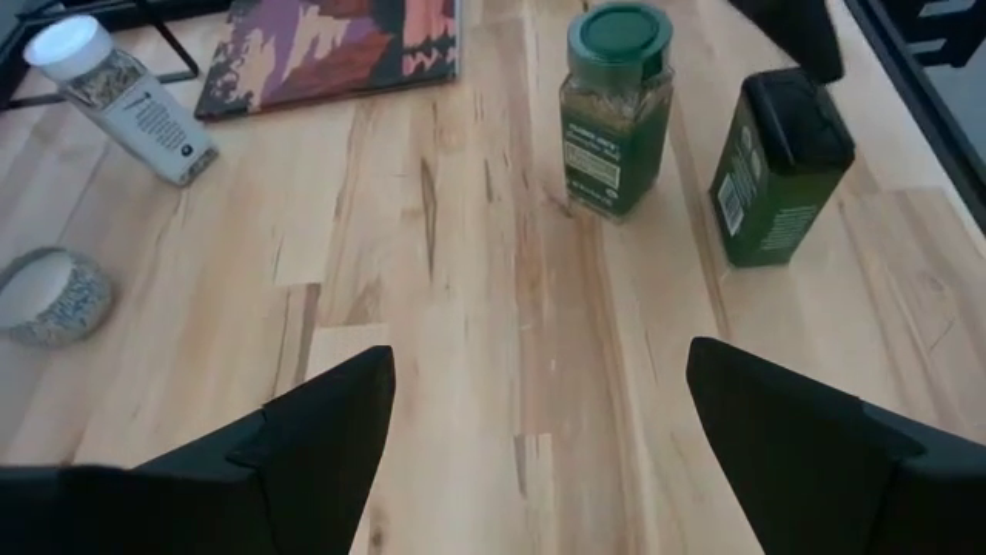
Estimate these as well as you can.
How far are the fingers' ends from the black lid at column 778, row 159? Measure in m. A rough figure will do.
0.16
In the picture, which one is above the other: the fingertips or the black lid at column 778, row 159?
the black lid at column 778, row 159
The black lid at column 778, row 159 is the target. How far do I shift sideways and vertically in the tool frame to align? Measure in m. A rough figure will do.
0.10 right; 0.03 up
